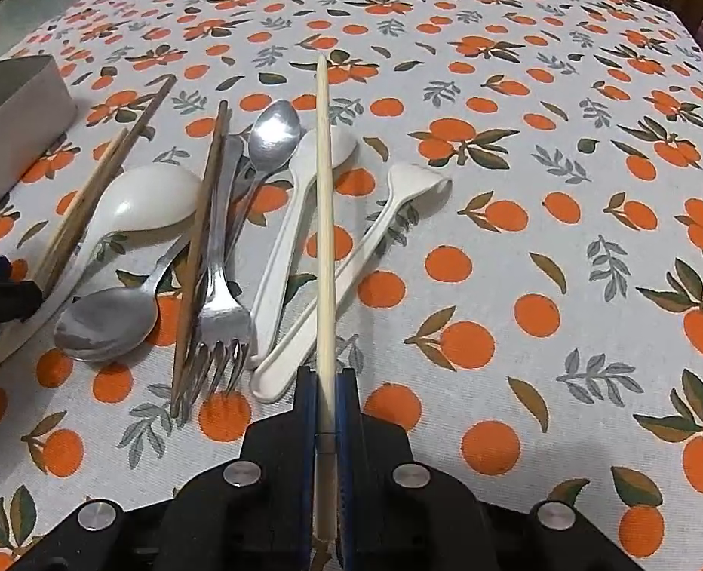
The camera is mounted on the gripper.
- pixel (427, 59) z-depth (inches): 12.5
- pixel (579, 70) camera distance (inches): 12.3
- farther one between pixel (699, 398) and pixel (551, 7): pixel (551, 7)
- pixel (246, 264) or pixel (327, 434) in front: pixel (327, 434)
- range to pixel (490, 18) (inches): 14.5
